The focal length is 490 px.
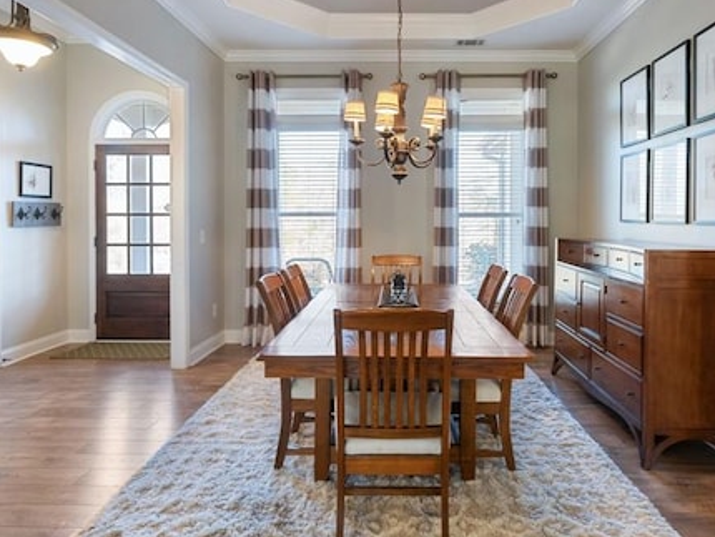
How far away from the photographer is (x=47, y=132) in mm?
4997

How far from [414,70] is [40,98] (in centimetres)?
362

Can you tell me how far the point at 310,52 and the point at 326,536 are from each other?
414 cm

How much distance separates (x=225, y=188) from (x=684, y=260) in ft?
13.5

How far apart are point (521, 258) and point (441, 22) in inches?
93.7

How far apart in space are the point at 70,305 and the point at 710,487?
564 centimetres

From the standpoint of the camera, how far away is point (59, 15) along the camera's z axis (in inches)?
105

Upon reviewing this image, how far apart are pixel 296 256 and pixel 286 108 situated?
151 centimetres

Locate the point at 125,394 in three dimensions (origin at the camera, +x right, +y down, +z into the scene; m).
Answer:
(-1.67, 0.90, 3.86)

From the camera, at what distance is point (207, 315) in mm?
4829

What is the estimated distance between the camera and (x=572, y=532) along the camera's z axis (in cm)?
205

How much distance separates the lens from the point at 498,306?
9.68 feet

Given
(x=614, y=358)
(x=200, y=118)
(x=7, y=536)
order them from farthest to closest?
(x=200, y=118) → (x=614, y=358) → (x=7, y=536)

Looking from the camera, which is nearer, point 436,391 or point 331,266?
point 436,391

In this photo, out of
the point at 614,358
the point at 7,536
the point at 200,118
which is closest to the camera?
the point at 7,536

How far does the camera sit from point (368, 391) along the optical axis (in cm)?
206

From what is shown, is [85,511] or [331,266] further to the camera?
[331,266]

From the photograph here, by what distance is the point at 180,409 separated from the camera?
353 cm

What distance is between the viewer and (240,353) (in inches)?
192

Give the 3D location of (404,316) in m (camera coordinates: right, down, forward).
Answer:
(0.18, 0.17, 1.78)

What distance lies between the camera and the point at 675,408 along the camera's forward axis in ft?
8.14

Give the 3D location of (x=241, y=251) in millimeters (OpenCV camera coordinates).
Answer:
(-1161, -194, 5165)

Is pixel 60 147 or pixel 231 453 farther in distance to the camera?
pixel 60 147
